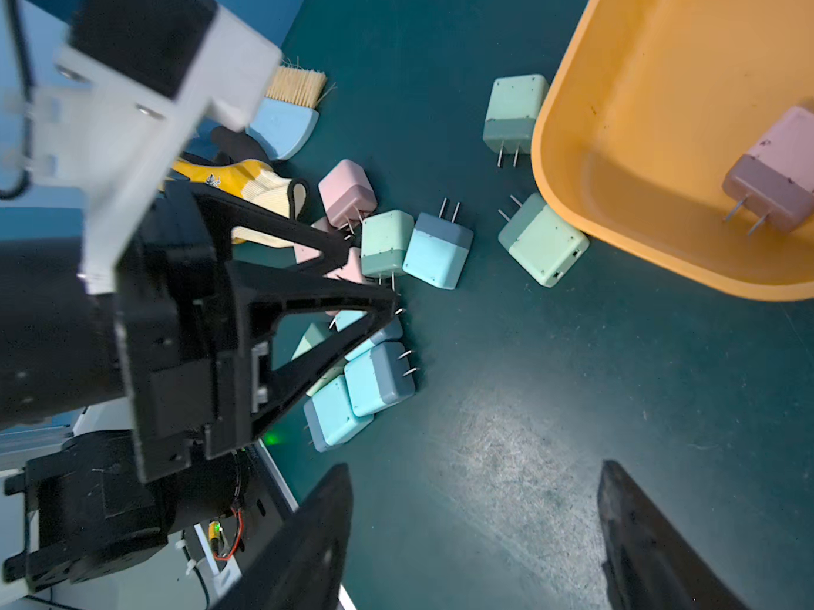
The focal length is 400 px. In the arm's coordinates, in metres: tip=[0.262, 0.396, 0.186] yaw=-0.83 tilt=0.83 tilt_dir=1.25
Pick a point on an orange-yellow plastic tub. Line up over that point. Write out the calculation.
Orange-yellow plastic tub: pixel (726, 29)
Spot straight below the gripper: (605, 422)
Gap right in the picture ≈ 0.089 m
Gap up in the picture ≈ 0.223 m
Picture right, in the arm's axes = (cos(yaw), sin(yaw)) = (cos(-0.83), sin(-0.83)) = (0.675, -0.738)
Picture up, in the arm's axes = (-sin(yaw), cos(yaw)) = (0.738, 0.675)
Move = gap right × picture right + gap up × picture up = 0.089 × (0.675, -0.738) + 0.223 × (0.738, 0.675) = (0.225, 0.085) m
New position = tip + move = (0.262, 0.396) + (0.225, 0.085) = (0.487, 0.481) m
Length of the move = √(0.225² + 0.085²) = 0.241 m
Lined up to begin with (within 0.02 m)? 0.241 ≥ 0.02, so no
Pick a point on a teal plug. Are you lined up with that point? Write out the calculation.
Teal plug: pixel (545, 245)
Spot straight below the gripper: (605, 422)
Gap right in the picture ≈ -0.026 m
Gap up in the picture ≈ 0.104 m
Picture right, in the arm's axes = (cos(yaw), sin(yaw)) = (cos(-0.83), sin(-0.83)) = (0.675, -0.738)
Picture up, in the arm's axes = (-sin(yaw), cos(yaw)) = (0.738, 0.675)
Move = gap right × picture right + gap up × picture up = -0.026 × (0.675, -0.738) + 0.104 × (0.738, 0.675) = (0.059, 0.089) m
New position = tip + move = (0.262, 0.396) + (0.059, 0.089) = (0.321, 0.485) m
Length of the move = √(0.059² + 0.089²) = 0.107 m
Lined up (within 0.02 m)? 0.107 ≥ 0.02, so no
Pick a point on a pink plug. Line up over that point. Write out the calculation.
Pink plug: pixel (346, 188)
Spot straight below the gripper: (605, 422)
Gap right in the picture ≈ -0.202 m
Gap up in the picture ≈ 0.174 m
Picture right, in the arm's axes = (cos(yaw), sin(yaw)) = (cos(-0.83), sin(-0.83)) = (0.675, -0.738)
Picture up, in the arm's axes = (-sin(yaw), cos(yaw)) = (0.738, 0.675)
Move = gap right × picture right + gap up × picture up = -0.202 × (0.675, -0.738) + 0.174 × (0.738, 0.675) = (-0.008, 0.267) m
New position = tip + move = (0.262, 0.396) + (-0.008, 0.267) = (0.254, 0.663) m
Length of the move = √((-0.008)² + 0.267²) = 0.267 m
Lined up to begin with (within 0.02 m)? 0.267 ≥ 0.02, so no
